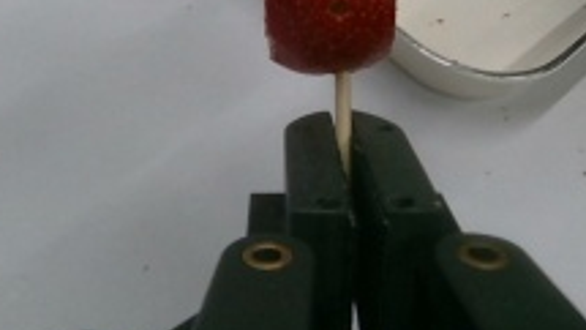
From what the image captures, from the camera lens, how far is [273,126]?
0.163 meters

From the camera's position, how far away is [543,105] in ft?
0.587

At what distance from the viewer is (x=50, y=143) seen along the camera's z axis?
152 millimetres

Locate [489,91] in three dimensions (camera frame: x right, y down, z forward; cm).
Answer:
(5.4, -2.1, 16.5)

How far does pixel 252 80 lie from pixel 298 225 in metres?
0.100

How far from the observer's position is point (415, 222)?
7.5 cm

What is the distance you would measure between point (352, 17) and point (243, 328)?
4.1 centimetres

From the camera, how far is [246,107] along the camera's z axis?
0.166m

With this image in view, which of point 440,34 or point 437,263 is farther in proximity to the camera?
point 440,34

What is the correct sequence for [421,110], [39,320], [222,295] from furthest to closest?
[421,110] > [39,320] > [222,295]

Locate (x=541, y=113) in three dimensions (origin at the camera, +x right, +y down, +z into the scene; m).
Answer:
(0.074, -0.016, 0.177)

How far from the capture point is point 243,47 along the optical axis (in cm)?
17.6

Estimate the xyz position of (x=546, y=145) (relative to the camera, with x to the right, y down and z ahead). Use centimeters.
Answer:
(7.2, -0.6, 17.1)

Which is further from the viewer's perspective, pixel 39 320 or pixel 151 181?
pixel 151 181

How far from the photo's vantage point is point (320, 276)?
7.7 centimetres

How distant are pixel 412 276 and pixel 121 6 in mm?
140

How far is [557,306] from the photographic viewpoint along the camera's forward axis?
0.202ft

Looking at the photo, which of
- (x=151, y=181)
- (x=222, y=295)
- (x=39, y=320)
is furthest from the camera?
(x=151, y=181)

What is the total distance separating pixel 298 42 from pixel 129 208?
0.082 metres

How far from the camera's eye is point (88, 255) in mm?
139

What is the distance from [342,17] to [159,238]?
86mm

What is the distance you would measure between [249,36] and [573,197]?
103 mm
